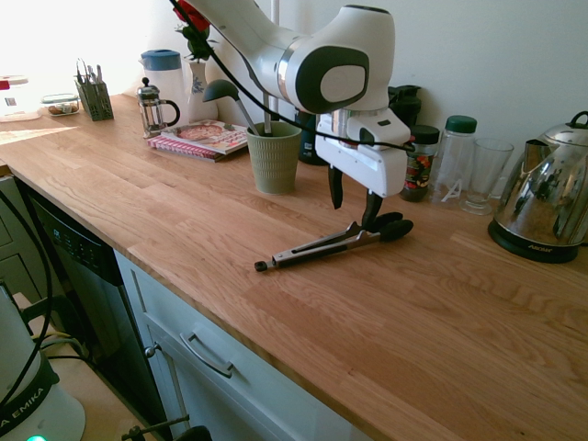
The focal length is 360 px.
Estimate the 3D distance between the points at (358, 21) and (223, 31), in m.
0.179
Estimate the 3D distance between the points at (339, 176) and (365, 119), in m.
0.158
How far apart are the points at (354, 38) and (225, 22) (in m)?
0.169
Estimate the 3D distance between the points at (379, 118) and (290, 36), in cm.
17.3
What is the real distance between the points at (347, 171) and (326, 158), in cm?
6.3
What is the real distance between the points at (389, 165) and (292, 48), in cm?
21.0
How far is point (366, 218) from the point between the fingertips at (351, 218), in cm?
6.1
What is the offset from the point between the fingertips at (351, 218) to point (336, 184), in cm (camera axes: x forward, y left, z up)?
-0.7, 2.9, 6.4
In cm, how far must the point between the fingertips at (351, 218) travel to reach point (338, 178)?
7.9
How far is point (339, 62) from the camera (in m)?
0.450
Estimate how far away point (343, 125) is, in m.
0.557
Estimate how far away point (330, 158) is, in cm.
66.0
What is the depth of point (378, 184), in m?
0.564
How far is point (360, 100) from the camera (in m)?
0.525
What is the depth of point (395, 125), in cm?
53.9
